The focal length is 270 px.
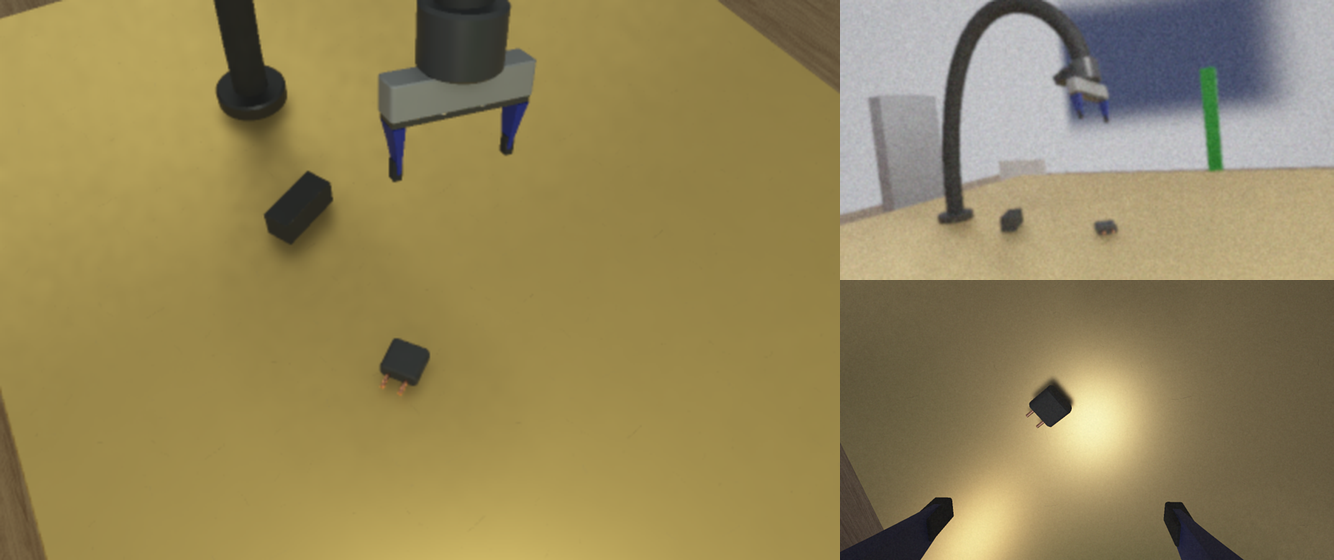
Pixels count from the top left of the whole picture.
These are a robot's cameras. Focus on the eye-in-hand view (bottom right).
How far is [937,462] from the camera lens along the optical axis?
421 mm

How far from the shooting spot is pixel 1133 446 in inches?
13.93

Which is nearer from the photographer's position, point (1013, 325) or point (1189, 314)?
point (1189, 314)

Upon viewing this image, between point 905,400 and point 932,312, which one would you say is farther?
point 905,400

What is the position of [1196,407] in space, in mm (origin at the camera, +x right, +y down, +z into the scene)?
(129, -15, 319)

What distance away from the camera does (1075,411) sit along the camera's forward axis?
346mm

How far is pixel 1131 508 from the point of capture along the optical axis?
1.304 feet

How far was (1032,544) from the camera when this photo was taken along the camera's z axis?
466 millimetres

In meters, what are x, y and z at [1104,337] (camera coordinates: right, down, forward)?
(0.019, -0.091, 0.302)

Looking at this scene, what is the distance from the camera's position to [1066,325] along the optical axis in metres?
0.30

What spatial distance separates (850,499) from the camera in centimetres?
145.6

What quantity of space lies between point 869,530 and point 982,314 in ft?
6.00

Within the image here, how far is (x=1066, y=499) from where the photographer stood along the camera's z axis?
41.1 cm

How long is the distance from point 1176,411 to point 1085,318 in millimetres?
150

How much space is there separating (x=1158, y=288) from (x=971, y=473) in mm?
360

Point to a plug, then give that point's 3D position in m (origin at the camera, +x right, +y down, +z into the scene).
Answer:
(1049,406), at (-0.044, -0.016, 0.328)

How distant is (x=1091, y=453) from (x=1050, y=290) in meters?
0.20
